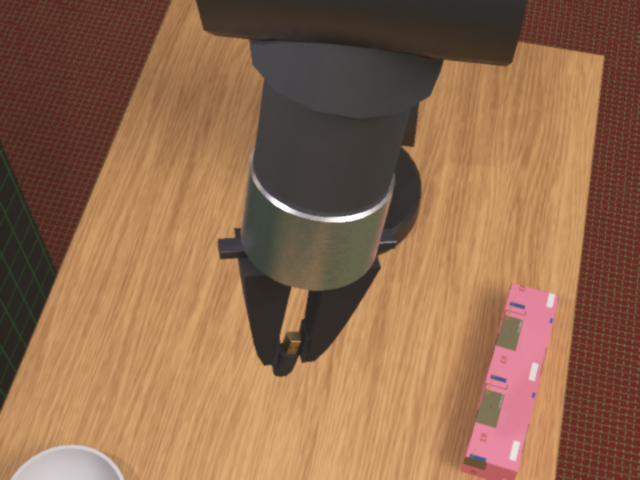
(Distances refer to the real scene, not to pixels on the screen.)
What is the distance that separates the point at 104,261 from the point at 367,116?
0.663 m

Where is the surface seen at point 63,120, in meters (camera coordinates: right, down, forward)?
(-0.563, -0.262, 2.317)

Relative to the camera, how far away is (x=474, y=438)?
0.908m

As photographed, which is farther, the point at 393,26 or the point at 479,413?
the point at 479,413

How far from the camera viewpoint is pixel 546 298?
979 millimetres

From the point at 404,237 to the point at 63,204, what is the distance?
4.281ft

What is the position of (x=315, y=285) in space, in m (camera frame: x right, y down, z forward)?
(-0.002, 0.022, 0.516)

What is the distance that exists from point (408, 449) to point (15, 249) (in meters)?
1.047

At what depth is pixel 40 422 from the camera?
3.146ft

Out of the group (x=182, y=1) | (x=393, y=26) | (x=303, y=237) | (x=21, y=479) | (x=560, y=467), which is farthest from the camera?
(x=560, y=467)

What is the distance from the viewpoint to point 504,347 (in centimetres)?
95.3

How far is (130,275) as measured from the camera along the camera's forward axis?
40.93 inches

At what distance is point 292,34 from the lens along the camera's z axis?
1.318 ft

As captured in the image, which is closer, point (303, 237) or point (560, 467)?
point (303, 237)

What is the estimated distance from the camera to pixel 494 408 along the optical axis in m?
0.922

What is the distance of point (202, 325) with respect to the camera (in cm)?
101.0

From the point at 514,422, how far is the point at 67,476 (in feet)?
1.285
